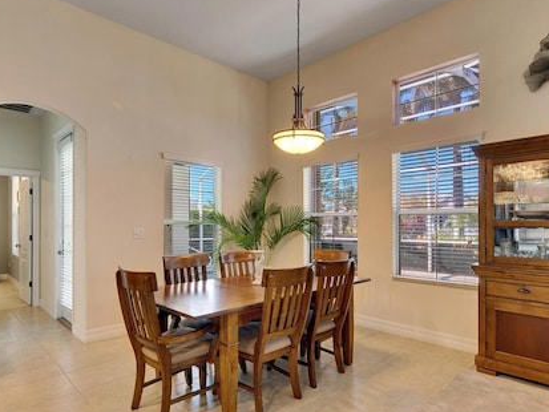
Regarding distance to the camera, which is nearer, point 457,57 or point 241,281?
point 241,281

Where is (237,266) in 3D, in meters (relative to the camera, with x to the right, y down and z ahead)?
(-0.40, 0.64, 3.78)

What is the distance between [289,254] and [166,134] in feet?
8.08

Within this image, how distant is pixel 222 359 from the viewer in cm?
233

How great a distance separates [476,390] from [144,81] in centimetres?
465

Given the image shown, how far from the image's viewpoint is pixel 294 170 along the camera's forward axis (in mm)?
5549

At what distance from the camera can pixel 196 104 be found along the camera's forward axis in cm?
502

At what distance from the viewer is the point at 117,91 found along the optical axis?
13.9ft

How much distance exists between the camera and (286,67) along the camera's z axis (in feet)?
18.1

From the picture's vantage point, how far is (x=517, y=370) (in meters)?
3.03

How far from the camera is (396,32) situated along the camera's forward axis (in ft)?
14.5

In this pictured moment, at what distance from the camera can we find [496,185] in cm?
329

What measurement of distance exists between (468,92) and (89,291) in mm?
4604

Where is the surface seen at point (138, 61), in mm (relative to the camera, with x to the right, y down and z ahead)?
(-1656, -1741, 4451)

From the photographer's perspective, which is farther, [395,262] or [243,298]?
[395,262]

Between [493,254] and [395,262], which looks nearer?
[493,254]

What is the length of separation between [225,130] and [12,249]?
5880mm

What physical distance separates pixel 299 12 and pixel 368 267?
10.1 feet

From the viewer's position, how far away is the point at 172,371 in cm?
225

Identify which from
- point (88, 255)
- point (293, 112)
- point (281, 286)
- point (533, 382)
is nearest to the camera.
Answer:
point (281, 286)

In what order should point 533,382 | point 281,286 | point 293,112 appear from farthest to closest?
point 293,112, point 533,382, point 281,286

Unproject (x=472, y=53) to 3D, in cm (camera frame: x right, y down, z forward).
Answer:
(201, -155, 388)

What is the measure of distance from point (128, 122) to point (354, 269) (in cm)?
310
